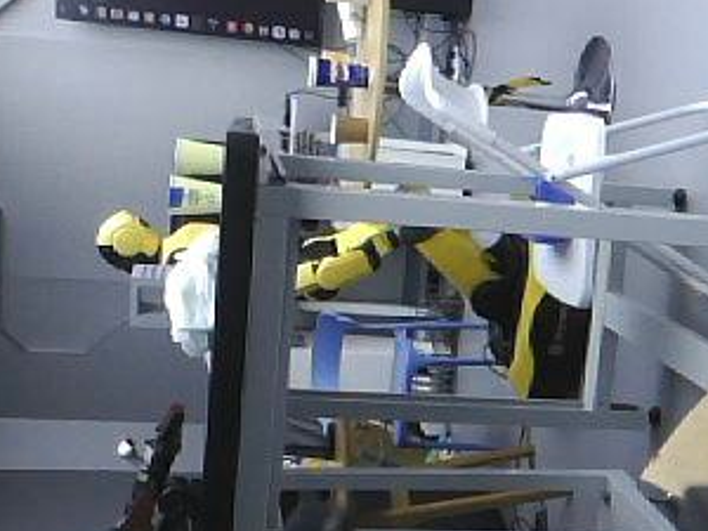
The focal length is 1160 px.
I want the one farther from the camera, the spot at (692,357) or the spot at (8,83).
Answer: It's the spot at (8,83).
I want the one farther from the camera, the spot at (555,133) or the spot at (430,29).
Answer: It's the spot at (430,29).
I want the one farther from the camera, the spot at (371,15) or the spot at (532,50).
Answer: It's the spot at (532,50).
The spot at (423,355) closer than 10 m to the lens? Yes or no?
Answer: yes
